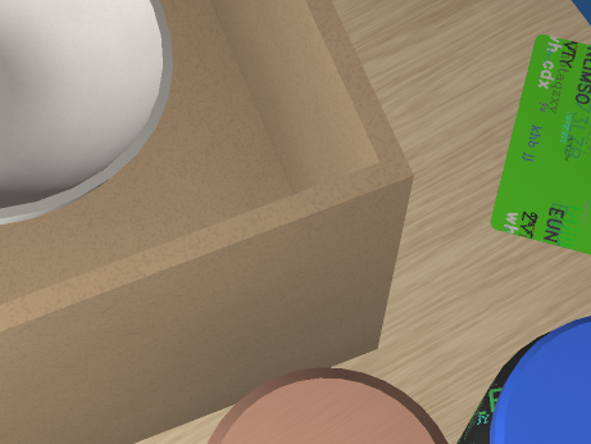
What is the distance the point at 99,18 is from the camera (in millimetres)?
404

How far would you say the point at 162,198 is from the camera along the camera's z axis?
51.1cm

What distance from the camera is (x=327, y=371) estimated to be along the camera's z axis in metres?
0.38

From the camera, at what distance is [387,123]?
0.34 m

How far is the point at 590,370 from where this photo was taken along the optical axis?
1.143ft

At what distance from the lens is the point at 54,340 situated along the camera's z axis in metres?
0.34

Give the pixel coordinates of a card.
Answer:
(582,148)

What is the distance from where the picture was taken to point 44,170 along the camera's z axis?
1.234 feet

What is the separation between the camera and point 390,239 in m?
0.38
